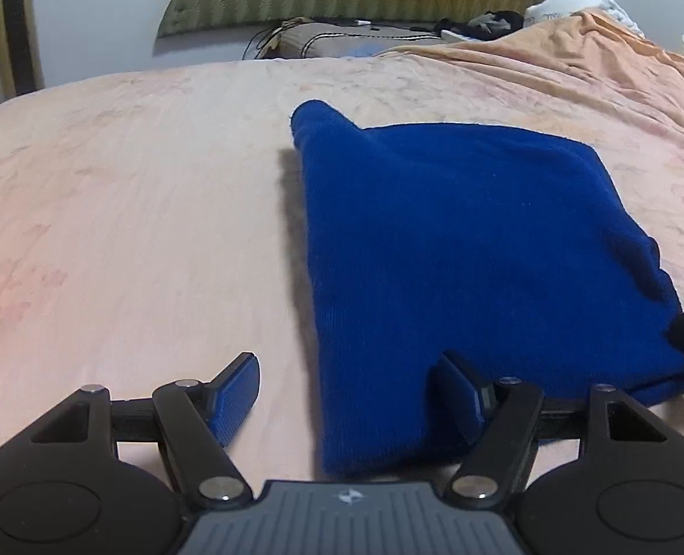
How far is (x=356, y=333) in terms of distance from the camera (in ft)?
0.542

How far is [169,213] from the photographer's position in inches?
10.98

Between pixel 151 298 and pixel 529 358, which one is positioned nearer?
pixel 529 358

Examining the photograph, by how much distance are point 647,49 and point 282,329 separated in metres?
0.931

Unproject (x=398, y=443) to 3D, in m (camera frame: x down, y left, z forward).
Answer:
(0.054, -0.018, 0.134)

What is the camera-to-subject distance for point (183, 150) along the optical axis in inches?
14.15

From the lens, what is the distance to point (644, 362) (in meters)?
0.157

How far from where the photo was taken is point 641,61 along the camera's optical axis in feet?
2.072

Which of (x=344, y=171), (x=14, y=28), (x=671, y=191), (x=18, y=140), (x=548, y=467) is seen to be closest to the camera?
(x=548, y=467)

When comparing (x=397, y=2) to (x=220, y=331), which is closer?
(x=220, y=331)

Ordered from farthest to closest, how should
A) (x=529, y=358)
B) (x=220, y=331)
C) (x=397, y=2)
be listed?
(x=397, y=2), (x=220, y=331), (x=529, y=358)

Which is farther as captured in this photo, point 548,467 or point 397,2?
point 397,2

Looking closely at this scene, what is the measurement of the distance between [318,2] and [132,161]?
1269 mm

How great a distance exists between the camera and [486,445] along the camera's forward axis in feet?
0.234

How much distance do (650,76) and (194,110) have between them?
2.603ft

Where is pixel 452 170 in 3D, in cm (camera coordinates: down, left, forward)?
(-6.8, -7.0, 26.5)

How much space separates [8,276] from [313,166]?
21.0 cm

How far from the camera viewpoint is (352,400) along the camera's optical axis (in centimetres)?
14.6

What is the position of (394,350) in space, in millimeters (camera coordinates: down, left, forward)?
(27, -19, 159)

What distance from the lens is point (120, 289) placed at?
22.0 centimetres

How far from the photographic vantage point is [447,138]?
318 millimetres

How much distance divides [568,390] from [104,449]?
153mm

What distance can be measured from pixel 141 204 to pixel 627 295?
0.319 metres
